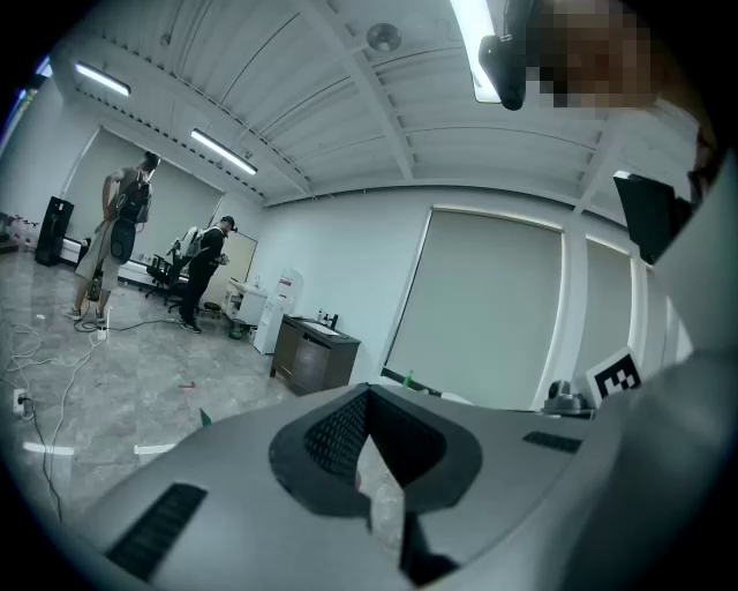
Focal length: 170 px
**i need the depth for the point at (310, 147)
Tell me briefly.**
6.3ft or so.

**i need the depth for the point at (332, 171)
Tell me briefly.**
7.8ft or so.

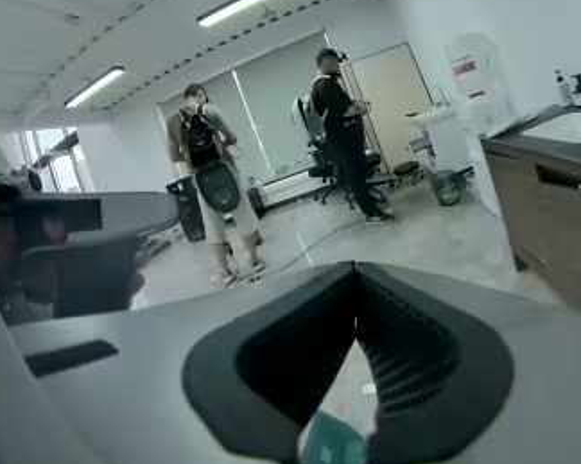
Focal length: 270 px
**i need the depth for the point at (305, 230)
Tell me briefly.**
10.8ft or so.

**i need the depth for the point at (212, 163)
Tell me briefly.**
7.4ft or so.

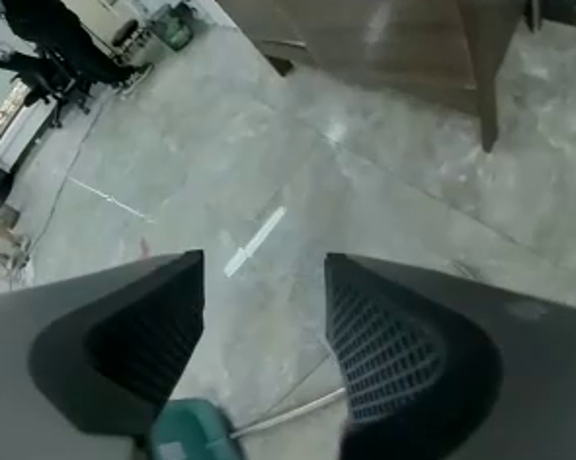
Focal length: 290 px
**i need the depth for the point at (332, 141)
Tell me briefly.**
2.7ft or so.

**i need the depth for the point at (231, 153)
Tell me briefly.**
3.4ft or so.

